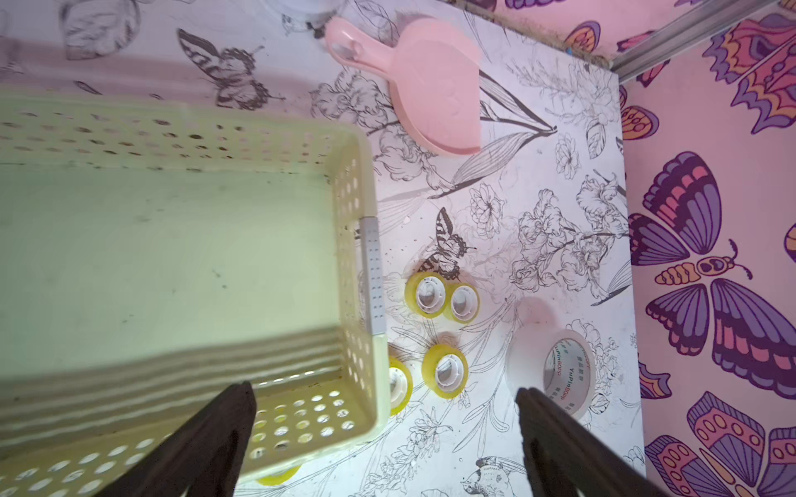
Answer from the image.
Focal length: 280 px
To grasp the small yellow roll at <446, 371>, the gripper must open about 0.051 m.
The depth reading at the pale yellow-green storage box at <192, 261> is 0.229 m.
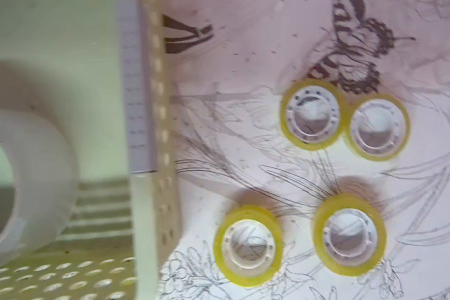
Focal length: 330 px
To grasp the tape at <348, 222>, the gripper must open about 0.047 m.
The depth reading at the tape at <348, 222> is 0.238 m.
